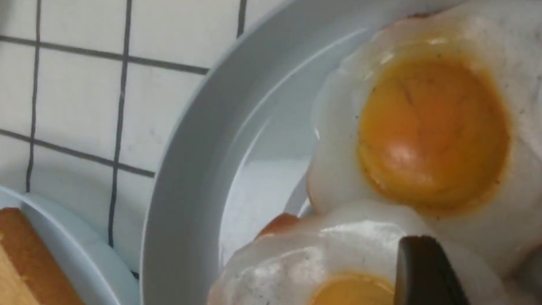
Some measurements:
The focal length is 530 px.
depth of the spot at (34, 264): 21.4 cm.
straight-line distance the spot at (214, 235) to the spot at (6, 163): 11.8 cm.
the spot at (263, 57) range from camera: 15.7 cm.
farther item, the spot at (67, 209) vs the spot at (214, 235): The spot at (67, 209).
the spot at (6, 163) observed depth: 24.1 cm.
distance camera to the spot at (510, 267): 13.0 cm.
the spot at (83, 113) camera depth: 21.5 cm.
